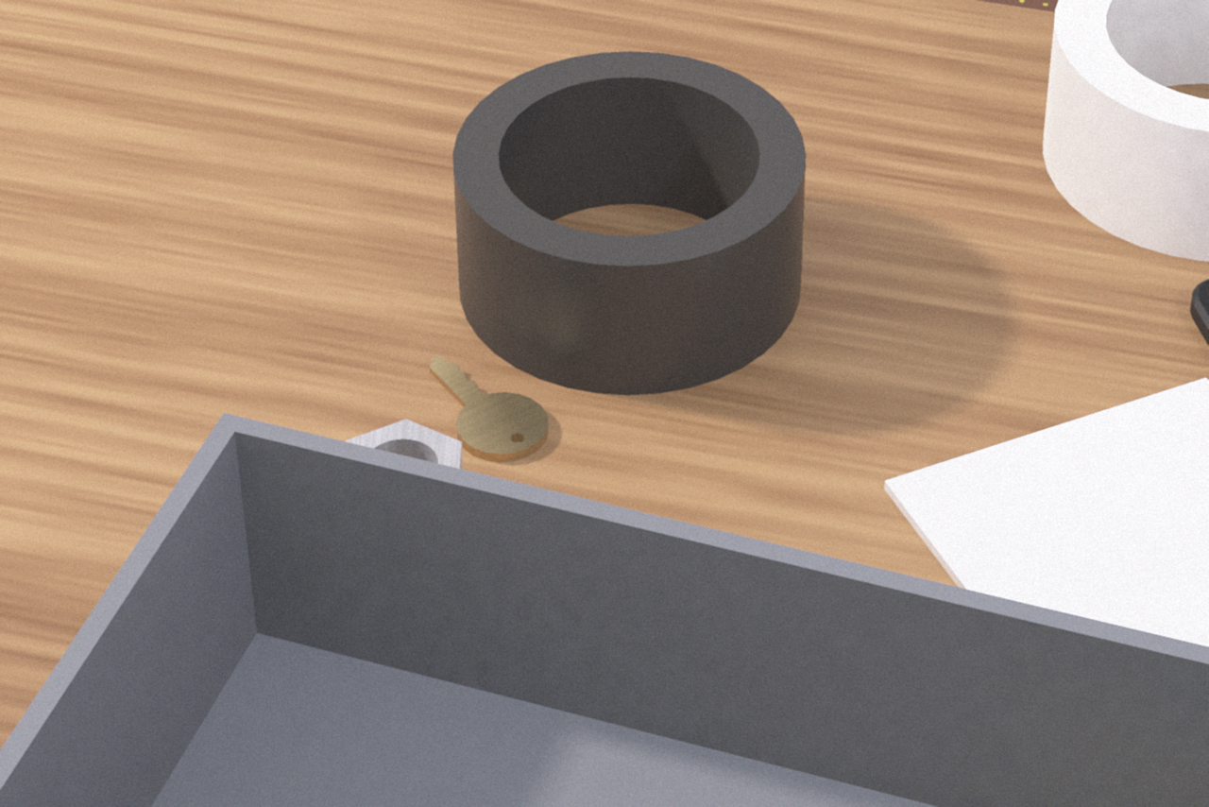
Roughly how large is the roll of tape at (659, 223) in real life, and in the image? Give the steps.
True size: about 10.0 cm
Opposite edges: (456, 223), (803, 223)
Size in pixels = 803 - 456 = 347 px
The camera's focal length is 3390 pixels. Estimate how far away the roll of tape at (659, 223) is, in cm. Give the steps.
Distance from the camera = focal length * true size / size in pixels = 3390 * 10.0 / 347 = 97.7 cm
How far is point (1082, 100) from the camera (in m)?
1.014
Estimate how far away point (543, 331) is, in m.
0.969
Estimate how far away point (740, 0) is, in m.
1.125
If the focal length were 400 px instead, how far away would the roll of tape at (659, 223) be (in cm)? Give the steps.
Distance from the camera = focal length * true size / size in pixels = 400 * 10.0 / 347 = 11.5 cm
